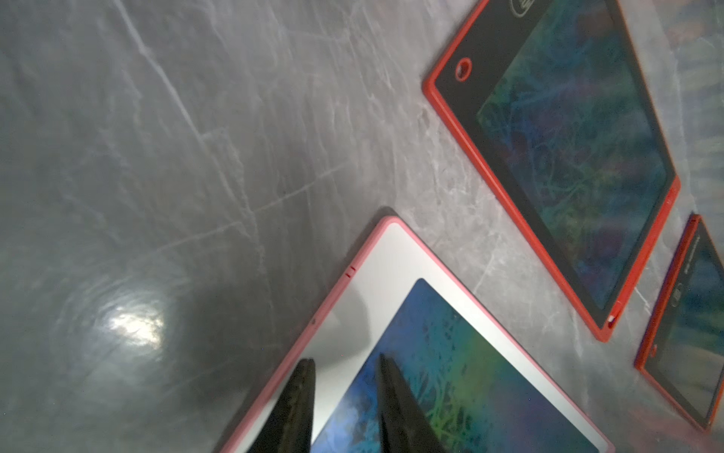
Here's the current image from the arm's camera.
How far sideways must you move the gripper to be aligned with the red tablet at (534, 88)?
Right by 3.8 inches

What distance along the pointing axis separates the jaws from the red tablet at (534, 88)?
3.6 inches

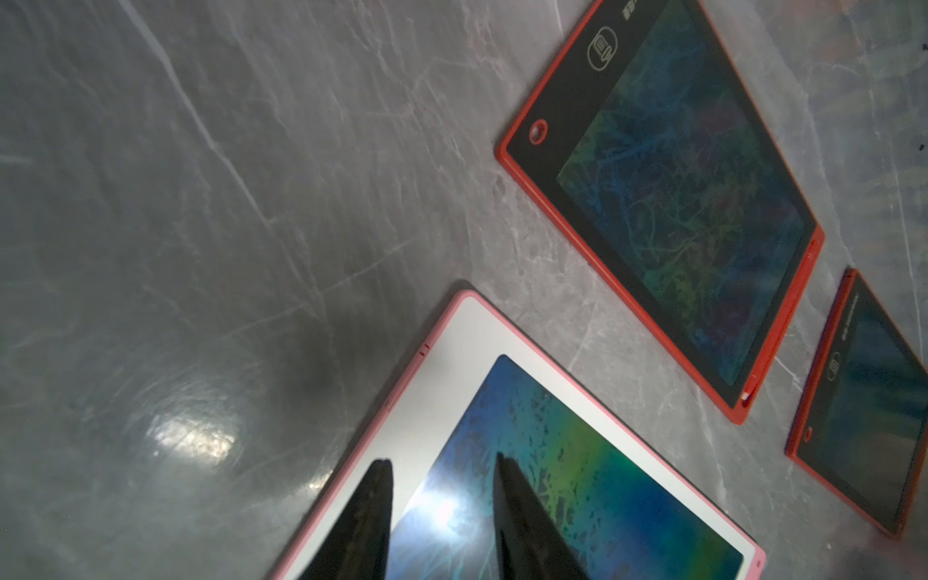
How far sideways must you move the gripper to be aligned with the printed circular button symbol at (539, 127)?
Right by 1.5 inches

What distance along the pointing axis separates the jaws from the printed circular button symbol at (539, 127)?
3.7 inches

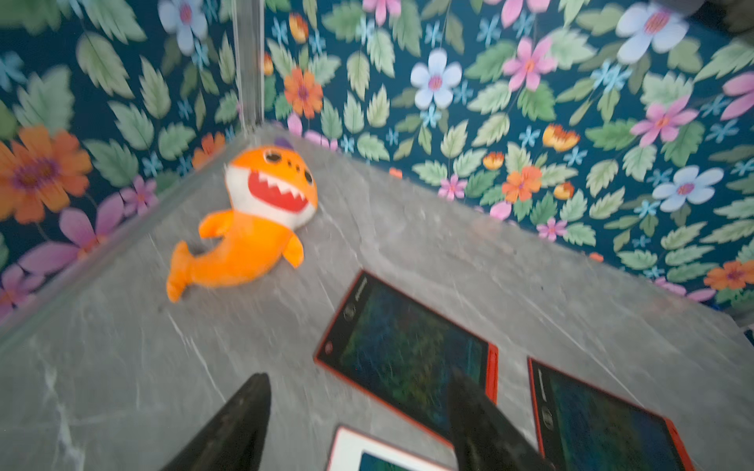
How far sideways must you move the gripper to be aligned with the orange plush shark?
Left by 4.9 inches

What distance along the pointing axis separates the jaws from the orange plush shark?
10.4 inches

